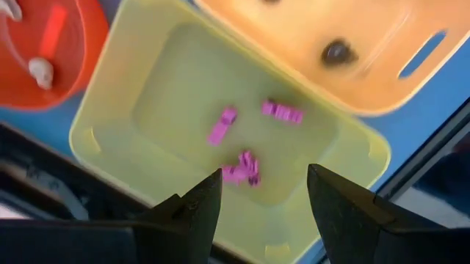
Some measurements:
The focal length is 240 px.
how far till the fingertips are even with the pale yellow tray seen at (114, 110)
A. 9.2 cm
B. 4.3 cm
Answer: A
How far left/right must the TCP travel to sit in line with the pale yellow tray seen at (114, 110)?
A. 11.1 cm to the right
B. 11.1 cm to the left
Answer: B
